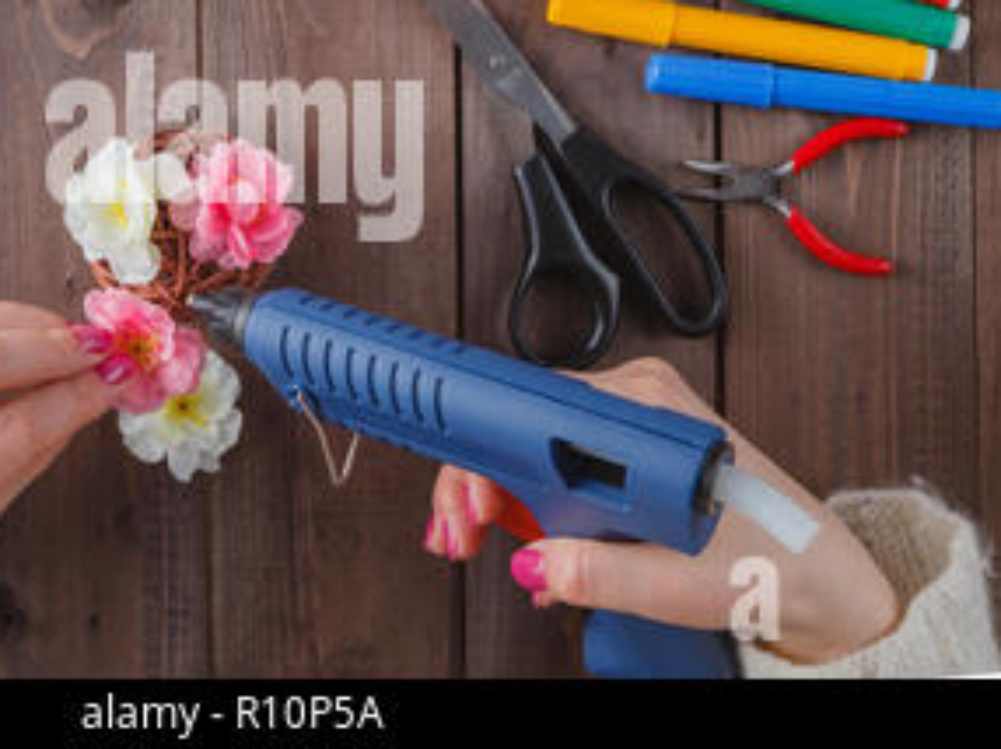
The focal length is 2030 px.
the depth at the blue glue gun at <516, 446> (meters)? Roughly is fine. 0.63 m.
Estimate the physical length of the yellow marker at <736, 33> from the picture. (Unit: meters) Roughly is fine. Roughly 0.14 m.
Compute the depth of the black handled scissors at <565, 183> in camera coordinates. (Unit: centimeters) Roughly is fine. Somewhere near 73 cm.
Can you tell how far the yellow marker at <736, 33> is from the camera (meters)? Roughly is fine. 0.74 m or so.
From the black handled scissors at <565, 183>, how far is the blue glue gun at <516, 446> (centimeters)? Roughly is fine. About 14 cm.
